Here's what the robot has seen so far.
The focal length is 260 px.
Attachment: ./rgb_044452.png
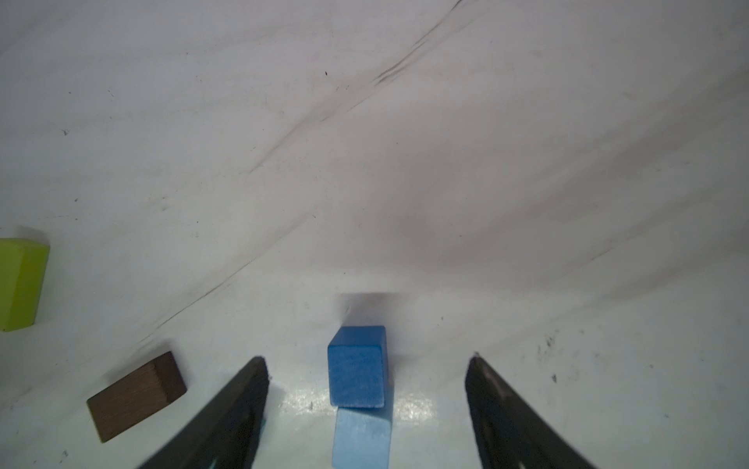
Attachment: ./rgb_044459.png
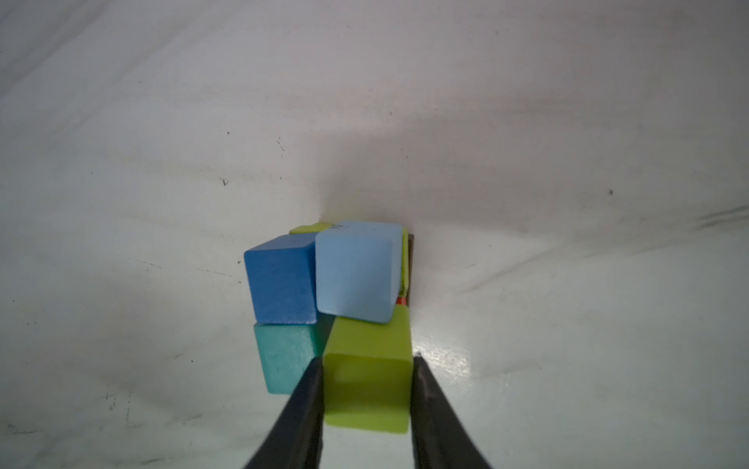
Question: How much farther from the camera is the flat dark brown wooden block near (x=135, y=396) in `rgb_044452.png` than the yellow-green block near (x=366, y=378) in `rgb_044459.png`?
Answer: 9cm

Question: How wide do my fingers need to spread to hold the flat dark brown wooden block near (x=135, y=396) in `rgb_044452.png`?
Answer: 3cm

